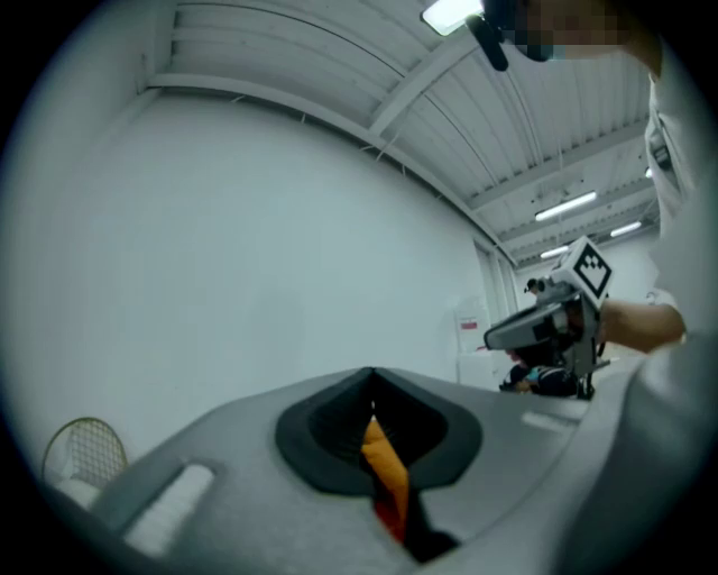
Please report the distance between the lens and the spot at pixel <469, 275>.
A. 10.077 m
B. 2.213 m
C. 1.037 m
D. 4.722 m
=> B.
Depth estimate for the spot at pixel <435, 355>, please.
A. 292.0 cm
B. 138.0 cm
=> B.
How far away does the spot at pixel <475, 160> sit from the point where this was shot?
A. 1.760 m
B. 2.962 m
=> A.
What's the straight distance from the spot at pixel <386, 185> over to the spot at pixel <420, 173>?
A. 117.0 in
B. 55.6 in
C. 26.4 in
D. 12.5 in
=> C.
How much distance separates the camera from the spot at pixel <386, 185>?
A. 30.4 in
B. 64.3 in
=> B.
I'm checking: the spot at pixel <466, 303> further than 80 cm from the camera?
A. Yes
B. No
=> A.
